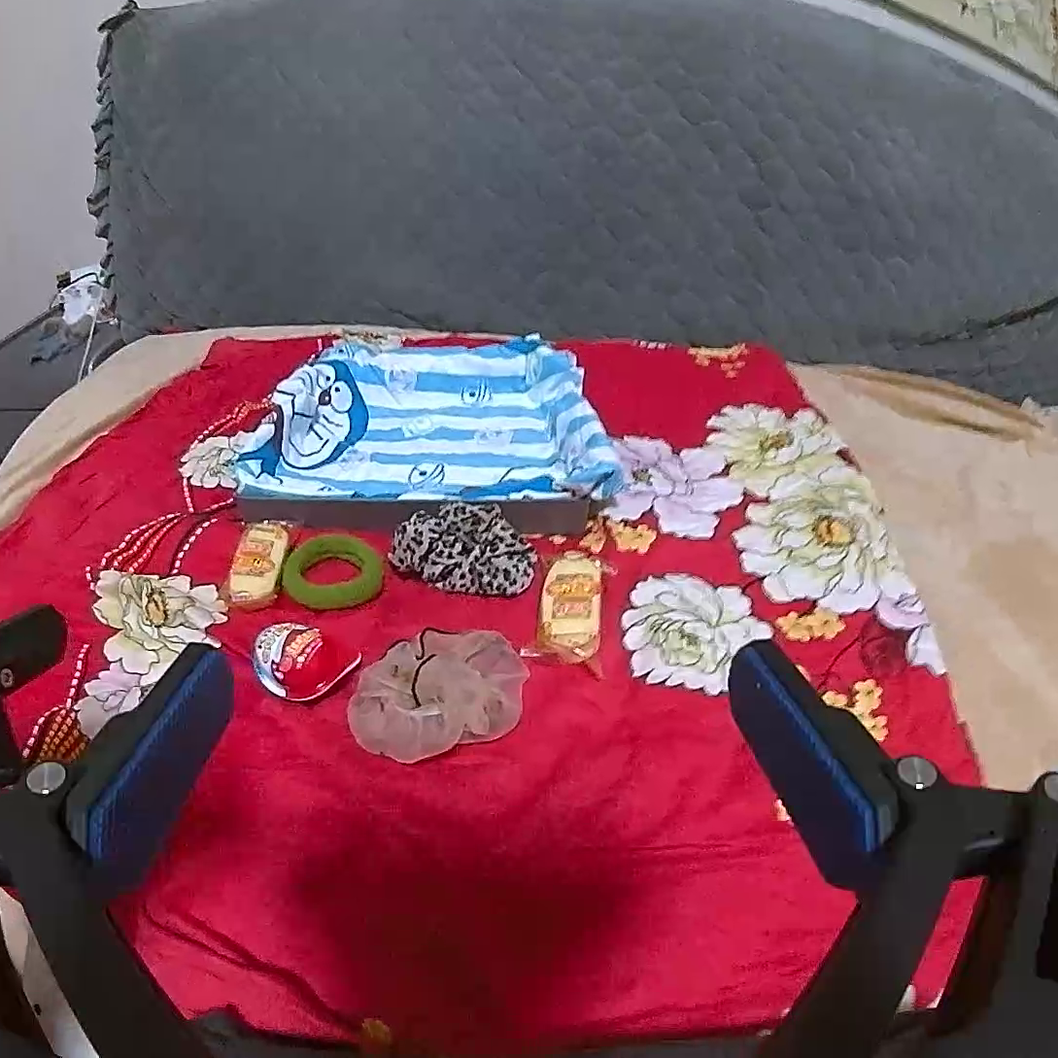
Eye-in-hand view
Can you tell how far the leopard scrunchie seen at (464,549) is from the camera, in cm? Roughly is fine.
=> I'd say 43 centimetres.
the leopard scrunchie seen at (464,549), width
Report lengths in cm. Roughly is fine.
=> Just about 7 centimetres.
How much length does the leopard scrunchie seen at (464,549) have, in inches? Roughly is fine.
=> About 4 inches.
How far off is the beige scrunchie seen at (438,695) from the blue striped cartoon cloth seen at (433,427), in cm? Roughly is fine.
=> Somewhere around 36 centimetres.
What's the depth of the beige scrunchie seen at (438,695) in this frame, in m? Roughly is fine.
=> Close to 0.31 metres.
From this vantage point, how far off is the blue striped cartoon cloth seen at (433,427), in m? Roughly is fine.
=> The depth is 0.62 metres.
